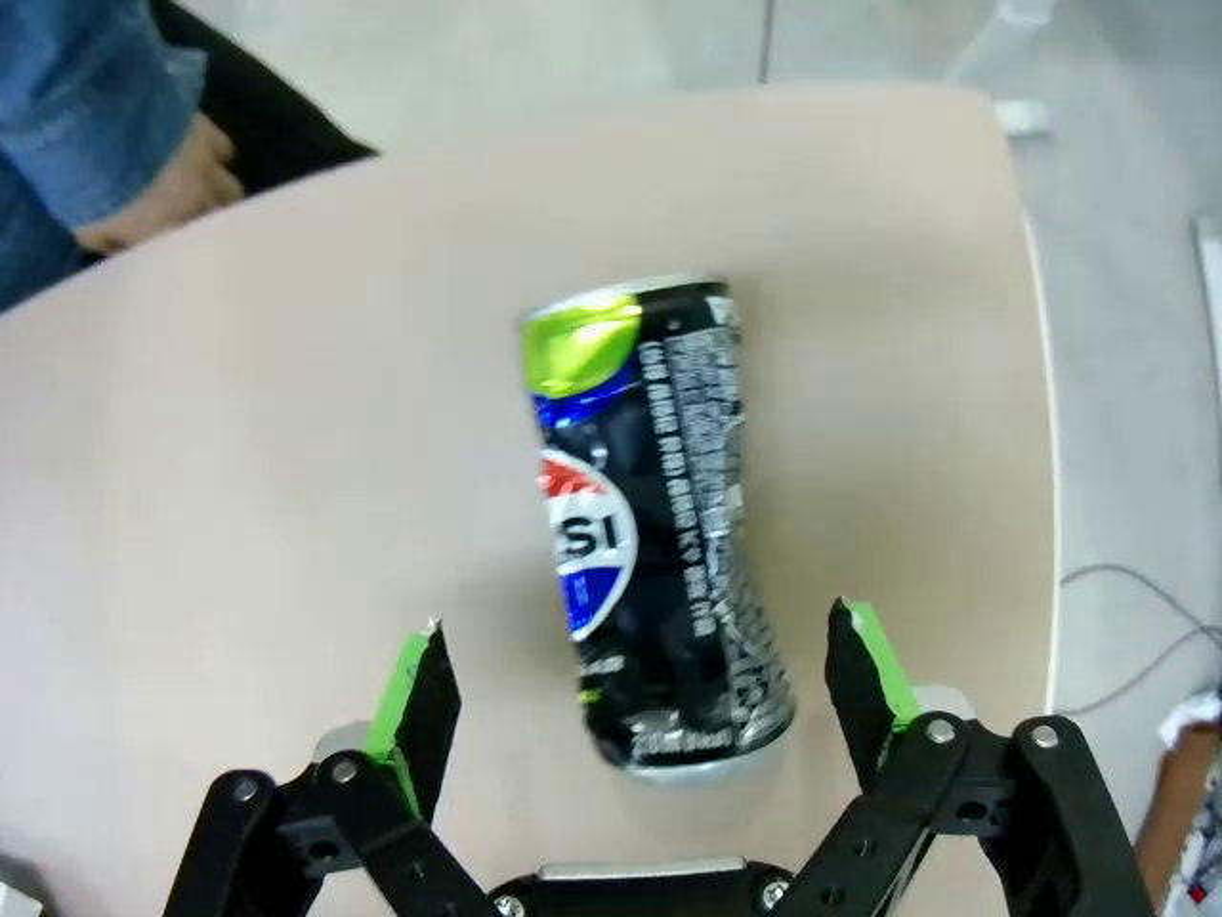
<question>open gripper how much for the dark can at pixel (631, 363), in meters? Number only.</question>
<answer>0.040</answer>
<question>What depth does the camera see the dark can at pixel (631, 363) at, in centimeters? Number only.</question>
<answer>13.8</answer>
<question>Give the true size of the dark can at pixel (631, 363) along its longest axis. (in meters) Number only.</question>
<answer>0.106</answer>
